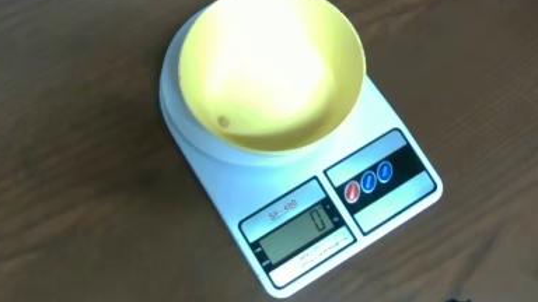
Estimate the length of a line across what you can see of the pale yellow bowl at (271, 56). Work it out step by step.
Real size ≈ 11.6 cm
Edge pixels: (209, 7), (332, 129)
Size in the image = √((332 − 209)² + (129 − 7)²) = 173 px
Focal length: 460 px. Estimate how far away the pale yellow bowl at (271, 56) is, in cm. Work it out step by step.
Depth = focal length × real size / size in the image = 460 × 11.6 / 173 = 30.8 cm
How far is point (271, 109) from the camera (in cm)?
31.5
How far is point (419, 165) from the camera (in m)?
0.34
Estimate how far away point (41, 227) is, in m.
0.35
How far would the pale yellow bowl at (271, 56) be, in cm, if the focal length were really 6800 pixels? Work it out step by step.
Depth = focal length × real size / size in the image = 6800 × 11.6 / 173 = 456.0 cm
